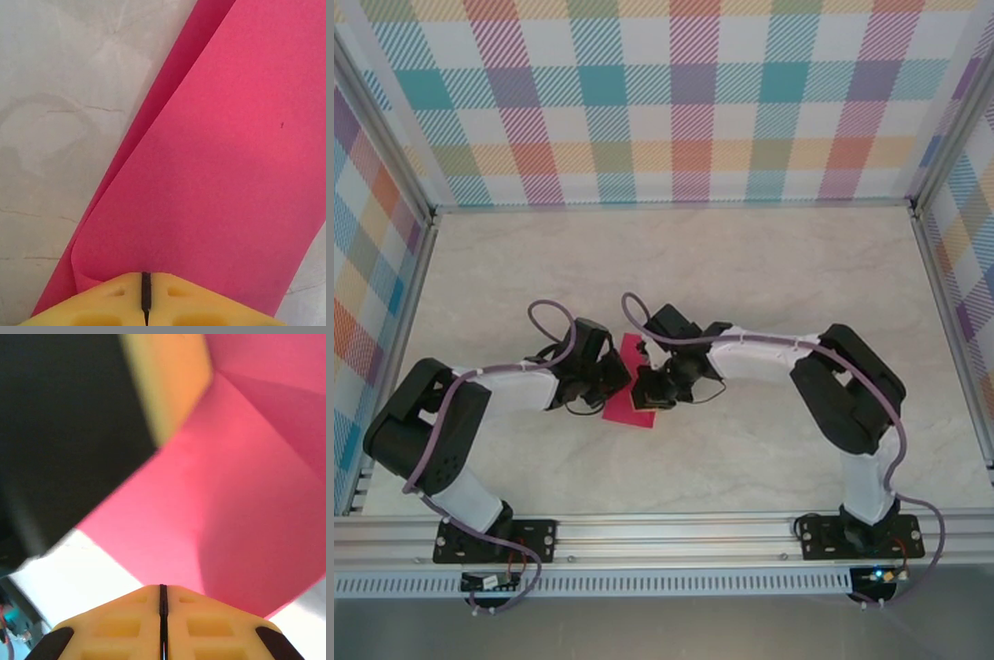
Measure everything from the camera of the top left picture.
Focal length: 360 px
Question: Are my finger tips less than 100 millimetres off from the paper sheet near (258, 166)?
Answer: yes

